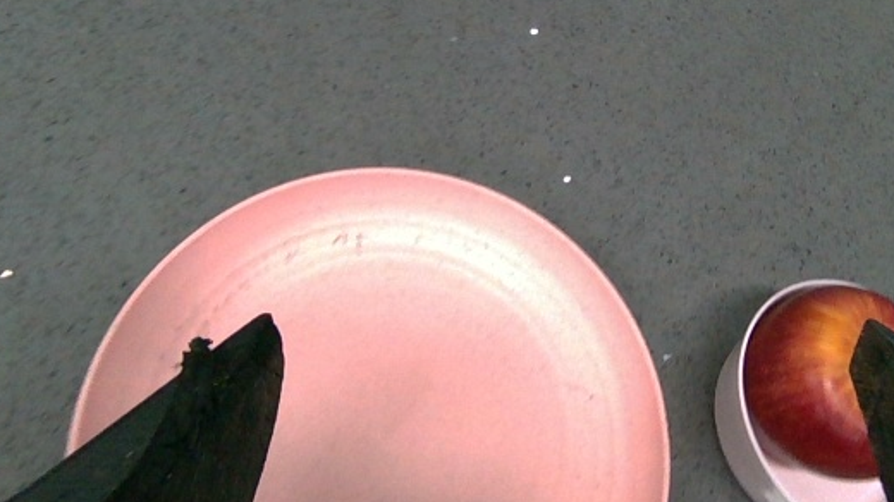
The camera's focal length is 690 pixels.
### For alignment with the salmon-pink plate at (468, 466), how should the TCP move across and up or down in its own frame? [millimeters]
Left by 23 mm, down by 159 mm.

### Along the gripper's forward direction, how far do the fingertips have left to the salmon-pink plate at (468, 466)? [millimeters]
111 mm.

